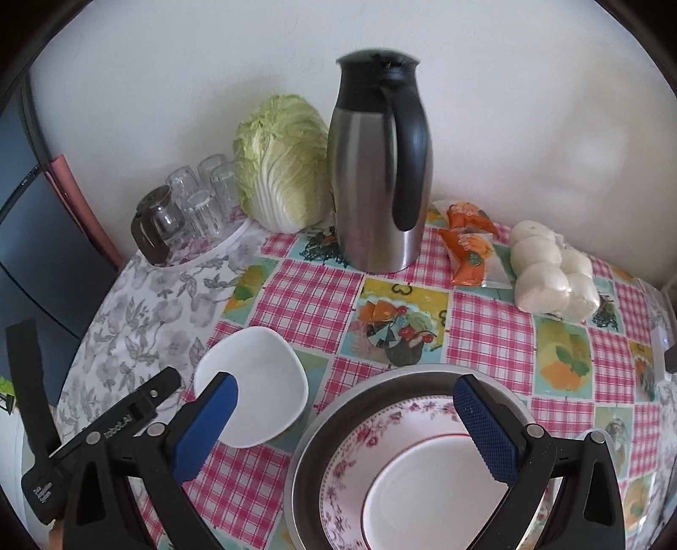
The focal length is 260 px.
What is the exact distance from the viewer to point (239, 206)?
41.7 cm

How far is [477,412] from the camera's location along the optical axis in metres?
0.08

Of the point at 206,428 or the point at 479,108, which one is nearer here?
the point at 206,428

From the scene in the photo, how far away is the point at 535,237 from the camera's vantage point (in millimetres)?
279

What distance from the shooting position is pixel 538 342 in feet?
0.87

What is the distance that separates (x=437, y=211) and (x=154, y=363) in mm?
516

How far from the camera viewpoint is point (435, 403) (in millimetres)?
200

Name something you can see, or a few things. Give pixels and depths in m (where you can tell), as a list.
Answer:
- napa cabbage [283, 165]: 0.277 m
- floral plate [359, 447]: 0.191 m
- metal basin [338, 419]: 0.194 m
- steel thermos jug [380, 169]: 0.235 m
- red-rimmed white bowl [427, 485]: 0.181 m
- small glass pot [163, 219]

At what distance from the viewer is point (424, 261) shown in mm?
360

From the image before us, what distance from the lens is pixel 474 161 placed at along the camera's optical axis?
35.1 cm

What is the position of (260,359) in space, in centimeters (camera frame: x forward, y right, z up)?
(27.3, -9.2, -6.9)

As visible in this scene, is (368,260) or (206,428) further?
(368,260)

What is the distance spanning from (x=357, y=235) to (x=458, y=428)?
0.792ft

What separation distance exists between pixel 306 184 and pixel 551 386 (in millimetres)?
410

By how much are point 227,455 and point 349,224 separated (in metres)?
0.30

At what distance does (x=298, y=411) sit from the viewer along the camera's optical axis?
0.20 meters

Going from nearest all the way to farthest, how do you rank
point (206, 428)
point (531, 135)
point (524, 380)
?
point (206, 428)
point (524, 380)
point (531, 135)

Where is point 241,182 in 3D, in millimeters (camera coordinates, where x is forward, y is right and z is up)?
(310, -139, 157)
